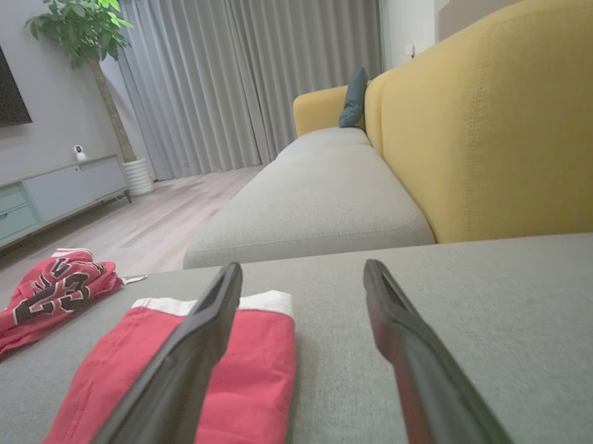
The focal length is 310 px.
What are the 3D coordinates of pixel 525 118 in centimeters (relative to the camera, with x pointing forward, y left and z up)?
(44.4, -33.3, 15.2)

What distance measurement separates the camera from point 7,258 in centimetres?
213.3

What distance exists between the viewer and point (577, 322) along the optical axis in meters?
0.24

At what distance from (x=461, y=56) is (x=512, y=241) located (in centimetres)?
31.1

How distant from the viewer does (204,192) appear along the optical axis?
2.97m

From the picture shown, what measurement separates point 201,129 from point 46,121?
1607 mm

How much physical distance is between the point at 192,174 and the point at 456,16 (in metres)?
3.52

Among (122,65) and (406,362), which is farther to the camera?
(122,65)

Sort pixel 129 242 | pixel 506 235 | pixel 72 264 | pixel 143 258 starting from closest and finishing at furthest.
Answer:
1. pixel 72 264
2. pixel 506 235
3. pixel 143 258
4. pixel 129 242

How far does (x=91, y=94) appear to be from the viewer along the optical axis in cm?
322.5

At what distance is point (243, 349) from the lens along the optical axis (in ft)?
0.71

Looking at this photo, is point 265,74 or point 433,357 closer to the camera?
point 433,357

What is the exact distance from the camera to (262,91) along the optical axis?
12.111 ft

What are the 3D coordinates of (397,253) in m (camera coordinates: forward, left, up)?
(0.413, -0.138, -0.044)

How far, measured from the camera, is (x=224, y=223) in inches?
29.36

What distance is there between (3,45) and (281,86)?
8.164 feet

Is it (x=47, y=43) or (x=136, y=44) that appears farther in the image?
(x=136, y=44)

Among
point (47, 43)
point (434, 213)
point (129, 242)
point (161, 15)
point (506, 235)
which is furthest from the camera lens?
point (161, 15)

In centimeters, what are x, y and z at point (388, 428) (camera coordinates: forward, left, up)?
(18.4, -5.9, -13.4)

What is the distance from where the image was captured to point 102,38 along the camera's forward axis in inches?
117.52

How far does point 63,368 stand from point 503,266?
0.49 m

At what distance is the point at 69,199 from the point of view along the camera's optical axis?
8.032 feet

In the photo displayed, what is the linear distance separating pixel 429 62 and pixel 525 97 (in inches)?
11.54
